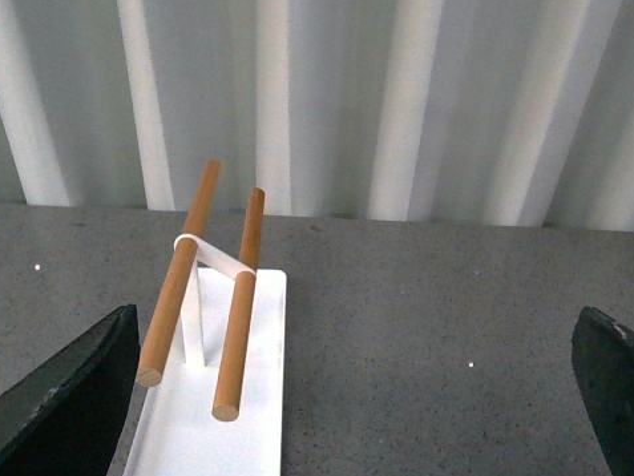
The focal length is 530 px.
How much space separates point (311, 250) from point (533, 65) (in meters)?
0.327

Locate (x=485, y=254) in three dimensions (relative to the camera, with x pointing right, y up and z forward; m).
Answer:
(0.201, -0.019, 0.640)

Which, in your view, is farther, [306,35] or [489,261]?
[489,261]

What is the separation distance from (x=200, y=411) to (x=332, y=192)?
0.351m

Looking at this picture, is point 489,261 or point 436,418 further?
point 489,261

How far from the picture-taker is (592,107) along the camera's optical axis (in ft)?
2.108

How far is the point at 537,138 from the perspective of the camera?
2.038 ft

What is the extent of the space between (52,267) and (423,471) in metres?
0.424

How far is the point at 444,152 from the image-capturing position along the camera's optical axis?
2.156 feet

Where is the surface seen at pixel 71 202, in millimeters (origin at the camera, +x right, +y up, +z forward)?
(-318, 46, 676)

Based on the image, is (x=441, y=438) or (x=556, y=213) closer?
(x=441, y=438)

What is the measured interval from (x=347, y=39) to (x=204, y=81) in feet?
0.557

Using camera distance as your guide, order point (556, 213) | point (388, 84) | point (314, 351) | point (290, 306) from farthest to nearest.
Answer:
point (556, 213), point (388, 84), point (290, 306), point (314, 351)

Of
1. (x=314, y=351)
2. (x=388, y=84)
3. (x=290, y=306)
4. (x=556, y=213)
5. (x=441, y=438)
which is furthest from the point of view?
(x=556, y=213)

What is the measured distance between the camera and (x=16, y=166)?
0.650 meters

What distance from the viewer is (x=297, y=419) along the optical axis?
42.9cm

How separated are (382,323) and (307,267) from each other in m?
0.115

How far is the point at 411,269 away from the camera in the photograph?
607 mm

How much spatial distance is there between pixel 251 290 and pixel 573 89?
1.444ft

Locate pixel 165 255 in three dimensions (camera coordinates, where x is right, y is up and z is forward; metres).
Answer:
(-0.171, -0.020, 0.595)

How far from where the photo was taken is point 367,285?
1.890ft

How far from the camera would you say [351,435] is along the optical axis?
0.420m

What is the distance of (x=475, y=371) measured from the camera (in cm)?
48.3
